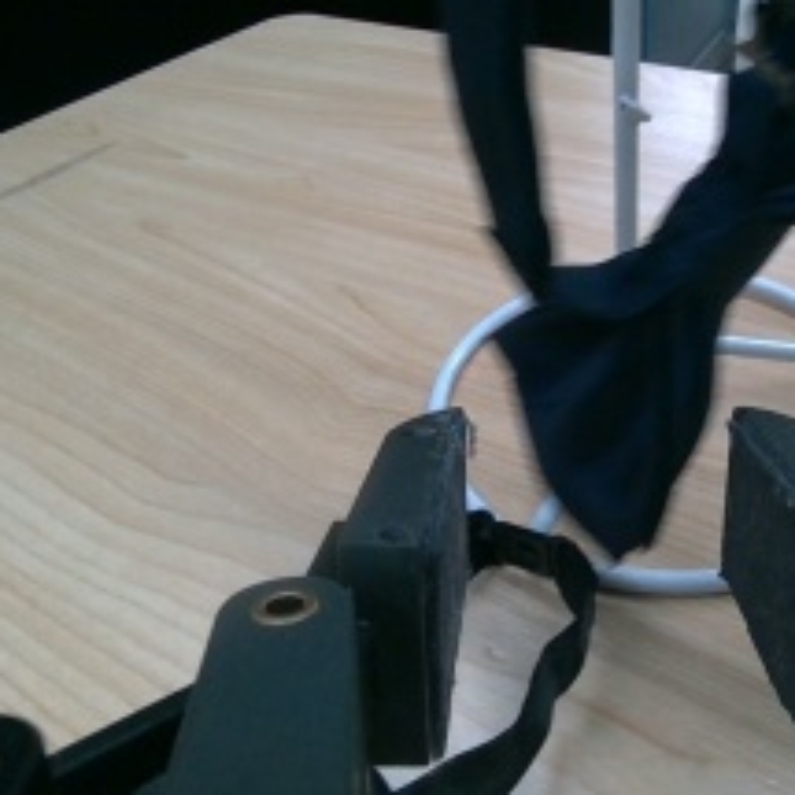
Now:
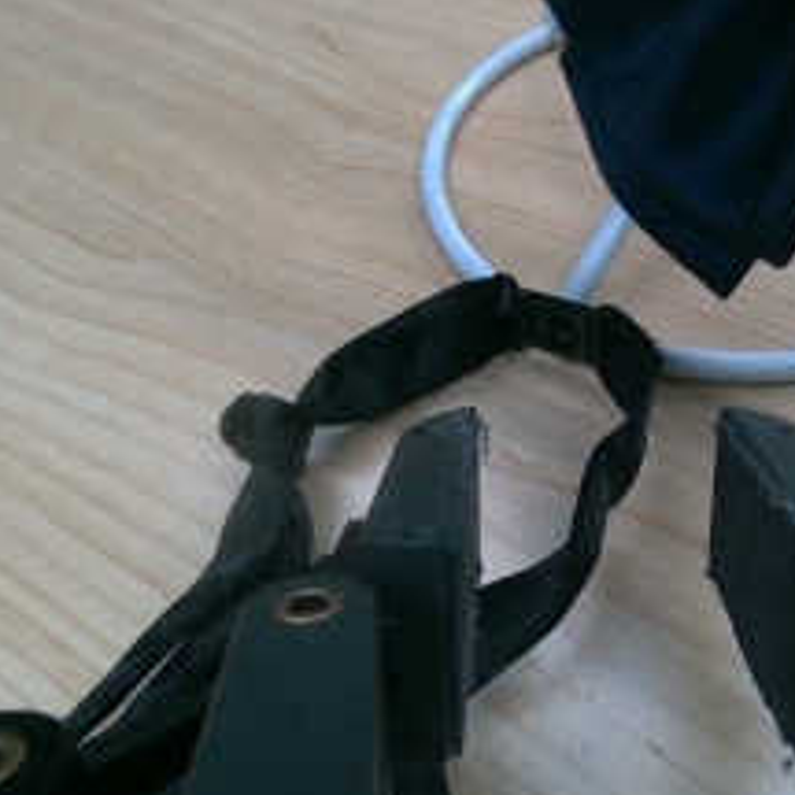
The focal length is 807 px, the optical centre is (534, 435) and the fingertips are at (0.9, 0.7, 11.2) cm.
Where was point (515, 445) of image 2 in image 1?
[493, 645]
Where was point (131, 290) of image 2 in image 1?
[196, 511]
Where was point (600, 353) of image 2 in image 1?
[557, 569]
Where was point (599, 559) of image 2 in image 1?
[550, 733]
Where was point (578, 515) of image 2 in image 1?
[530, 696]
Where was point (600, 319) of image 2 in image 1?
[556, 545]
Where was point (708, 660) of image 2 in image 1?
out of view
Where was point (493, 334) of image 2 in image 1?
[480, 553]
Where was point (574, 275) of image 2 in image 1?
[536, 517]
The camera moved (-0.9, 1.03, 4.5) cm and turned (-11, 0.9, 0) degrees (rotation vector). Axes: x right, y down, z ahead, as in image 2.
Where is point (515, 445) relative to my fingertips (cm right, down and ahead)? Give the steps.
Same point in image 1: (493, 645)
Lens distortion: small
With the camera's turn undone = (493, 645) rotated by (11, -0.9, 0) degrees = (482, 486)
Disparity in y = 486 - 445 = 41 px
Pixels from centre = 486 - 435 = 51 px
Depth = (focal length · move down - pixels from centre · move ahead) / disparity = (807 · 1.03 - 51 · 4.5) / 41 = (831.21 - 229.5) / 41 = 601.71 / 41 = 14.7 cm
Right of the camera = (x - centre x) · depth / focal length = (515 - 534) · 14.7 / 807 = -0.3 cm
Down from the camera = (y - centre y) · depth / focal length = (445 - 435) · 14.7 / 807 = 0.2 cm
From the fingertips = (right, down, depth) - fingertips = (-0.3, 0.2, 14.7) - (0.9, 0.7, 11.2) = (-1.2, -0.5, 3.5) cm
Would closing now pinch that exact spot? no
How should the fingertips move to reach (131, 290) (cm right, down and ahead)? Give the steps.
Same point in image 1: (196, 511)
Lens distortion: small
With the camera's turn undone = (196, 511) rotated by (11, -0.9, 0) degrees = (181, 356)
Disparity in y = 356 - 290 = 66 px
Pixels from centre = 356 - 435 = -79 px
Depth = (focal length · move down - pixels from centre · move ahead) / disparity = (807 · 1.03 - (-79) · 4.5) / 66 = (831.21 - (-355.5)) / 66 = 1186.71 / 66 = 18.0 cm
Right of the camera = (x - centre x) · depth / focal length = (131 - 534) · 18.0 / 807 = -9.0 cm
Down from the camera = (y - centre y) · depth / focal length = (290 - 435) · 18.0 / 807 = -3.2 cm
From the fingertips = (right, down, depth) - fingertips = (-9.0, -3.2, 18.0) - (0.9, 0.7, 11.2) = (-9.9, -3.9, 6.8) cm
Would closing now pinch that exact spot? no
